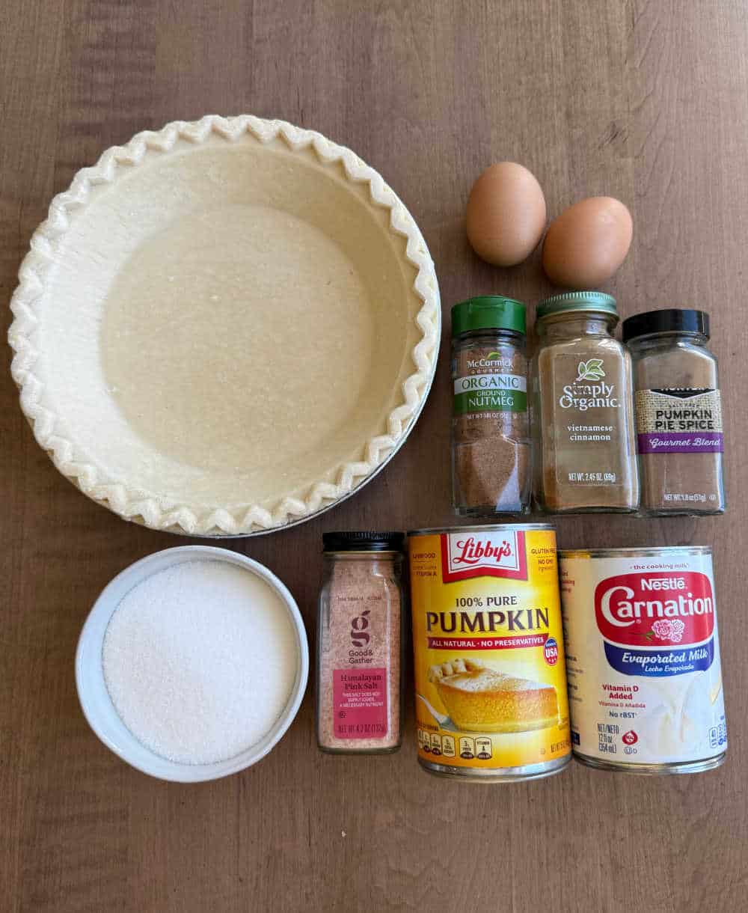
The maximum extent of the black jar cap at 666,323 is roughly four centimetres.
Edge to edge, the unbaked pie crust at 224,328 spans twenty-two centimetres.
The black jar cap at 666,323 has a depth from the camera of forty-one centimetres.
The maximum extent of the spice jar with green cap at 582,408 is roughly eleven centimetres.
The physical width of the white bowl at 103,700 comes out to eleven centimetres.
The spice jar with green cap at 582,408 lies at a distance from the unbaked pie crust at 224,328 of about nineteen centimetres.
